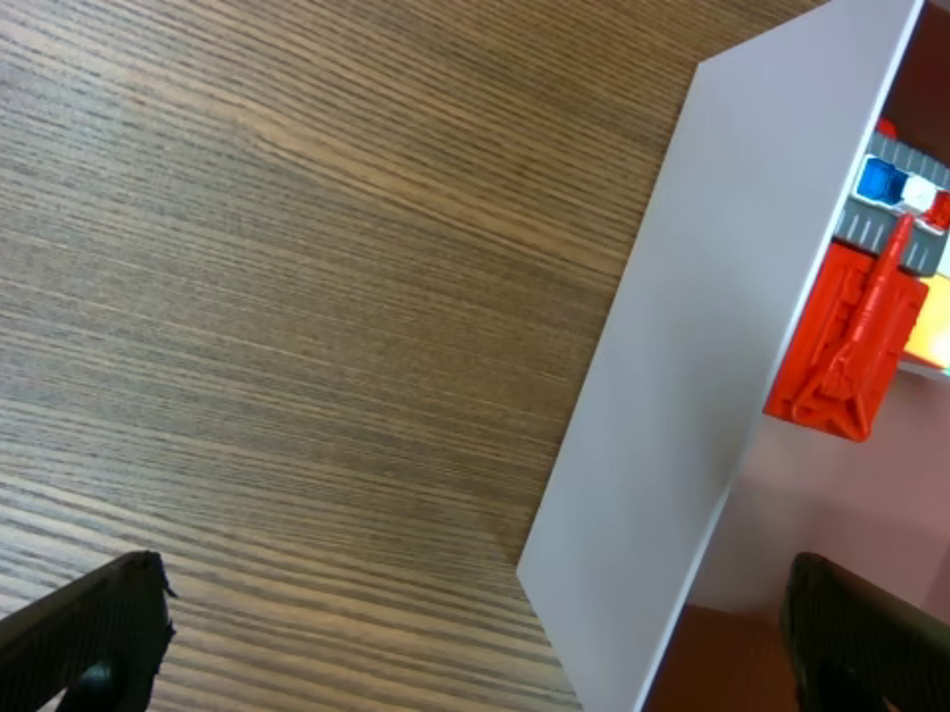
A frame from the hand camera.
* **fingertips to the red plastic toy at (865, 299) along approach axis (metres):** 0.08
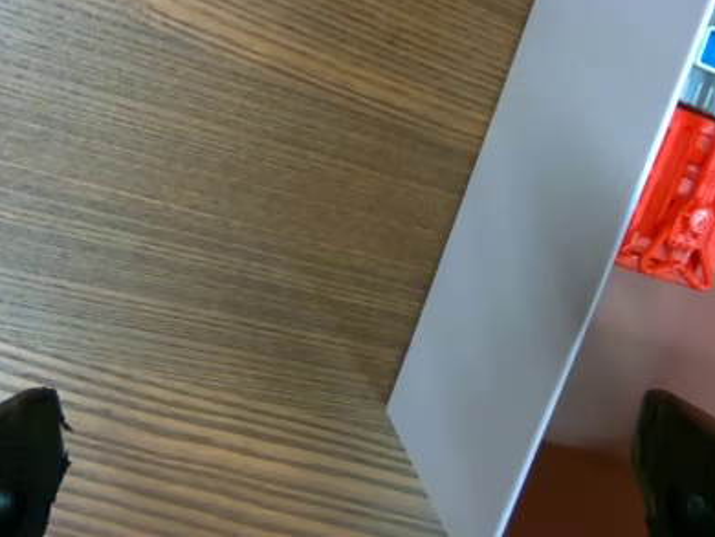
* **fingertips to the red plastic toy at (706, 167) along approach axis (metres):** 0.08
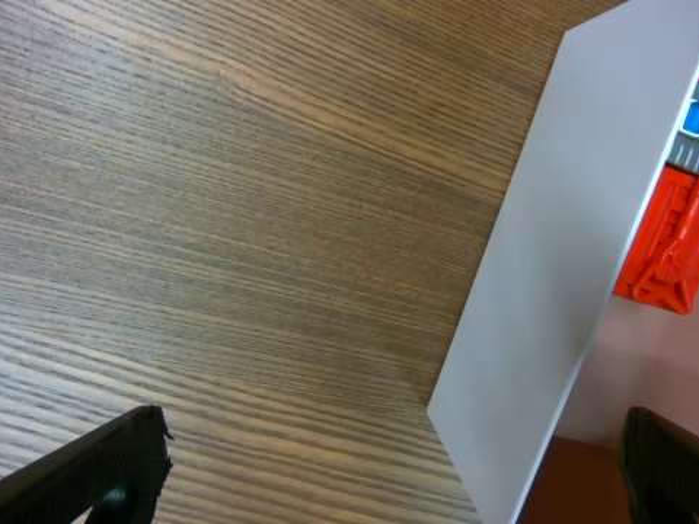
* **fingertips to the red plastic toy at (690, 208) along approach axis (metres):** 0.08
